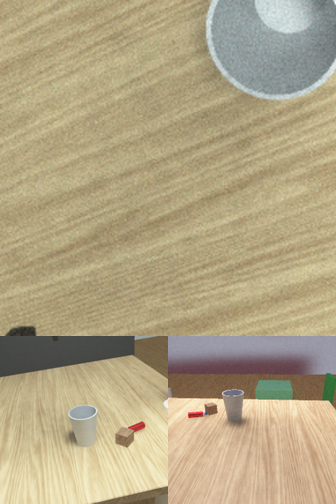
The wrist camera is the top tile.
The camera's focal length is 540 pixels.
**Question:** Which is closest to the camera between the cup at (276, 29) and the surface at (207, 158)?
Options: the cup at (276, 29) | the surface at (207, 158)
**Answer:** the cup at (276, 29)

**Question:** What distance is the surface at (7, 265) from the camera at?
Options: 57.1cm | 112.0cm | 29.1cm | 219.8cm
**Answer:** 57.1cm

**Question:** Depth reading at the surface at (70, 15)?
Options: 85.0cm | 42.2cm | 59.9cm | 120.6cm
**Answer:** 42.2cm

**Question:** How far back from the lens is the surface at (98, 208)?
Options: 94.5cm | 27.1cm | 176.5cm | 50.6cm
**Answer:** 50.6cm

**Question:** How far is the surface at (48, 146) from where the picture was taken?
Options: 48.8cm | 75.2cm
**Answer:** 48.8cm

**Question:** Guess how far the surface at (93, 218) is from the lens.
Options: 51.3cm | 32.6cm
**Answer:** 51.3cm

